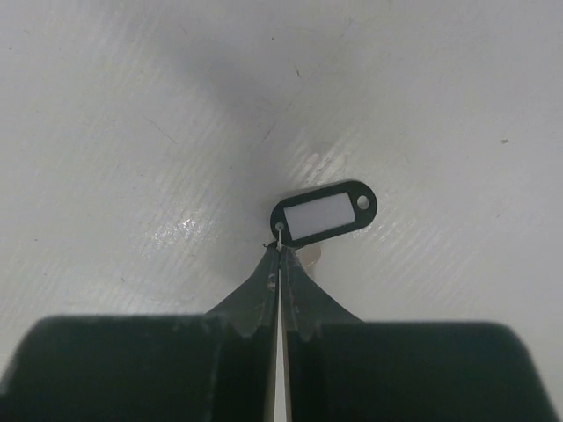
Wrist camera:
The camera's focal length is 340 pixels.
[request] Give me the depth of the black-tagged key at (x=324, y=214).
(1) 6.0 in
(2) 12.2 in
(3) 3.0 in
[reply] (1) 6.0 in
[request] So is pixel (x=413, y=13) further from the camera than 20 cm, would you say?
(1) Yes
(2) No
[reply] (2) No
